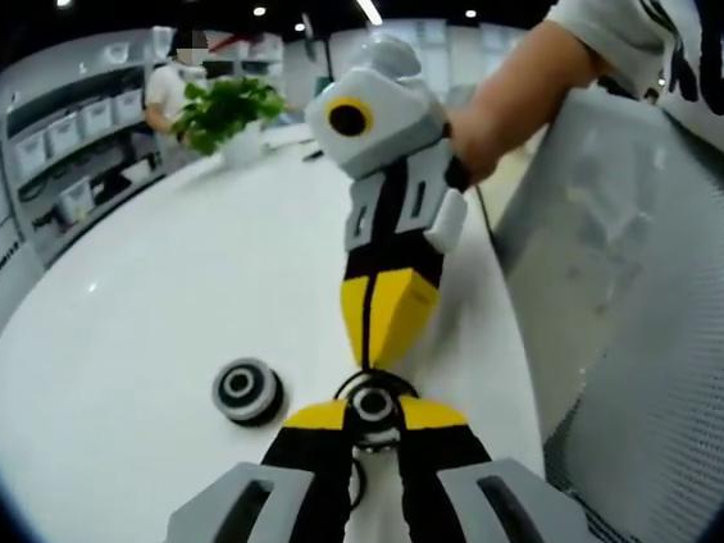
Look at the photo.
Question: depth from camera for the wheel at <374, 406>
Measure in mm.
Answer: That's 122mm.

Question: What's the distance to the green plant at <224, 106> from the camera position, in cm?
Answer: Close to 58.3cm.

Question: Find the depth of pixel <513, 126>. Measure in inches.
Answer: Looks like 7.6in.

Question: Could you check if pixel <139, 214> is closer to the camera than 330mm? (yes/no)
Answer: No

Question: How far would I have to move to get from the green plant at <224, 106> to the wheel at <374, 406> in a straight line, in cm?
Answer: The distance is about 79.8cm.

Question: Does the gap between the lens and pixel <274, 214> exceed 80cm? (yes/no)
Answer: No

